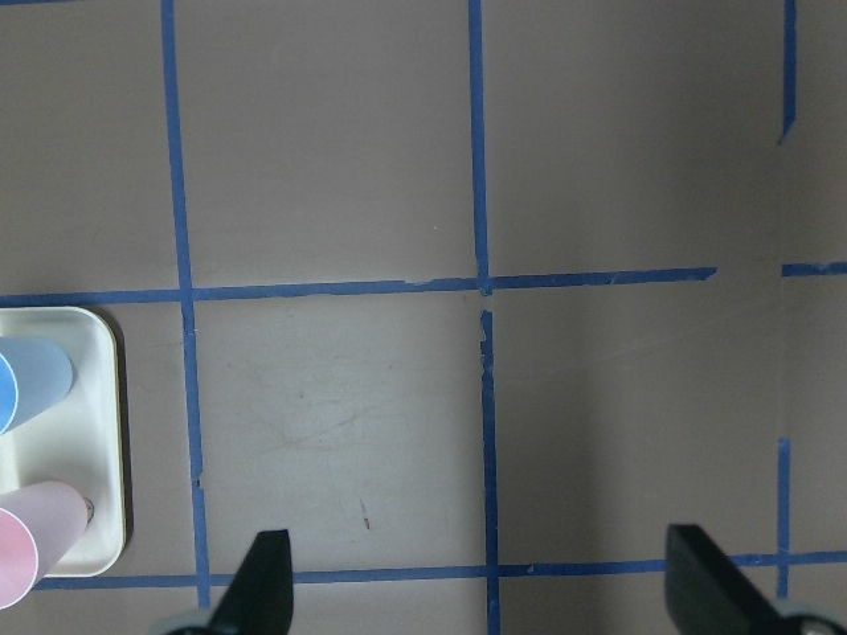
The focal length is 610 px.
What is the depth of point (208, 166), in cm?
48.4
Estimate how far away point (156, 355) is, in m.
0.50
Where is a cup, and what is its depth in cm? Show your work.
Pixel: (36, 371)
Edge pixels: (36, 339), (36, 414)
Size in pixels = 414 - 339 = 75 px
Physical size ≈ 5.9 cm
Depth = focal length · physical size / size in pixels = 610 · 5.9 / 75 = 48.0 cm
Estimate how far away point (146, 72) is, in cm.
47.9
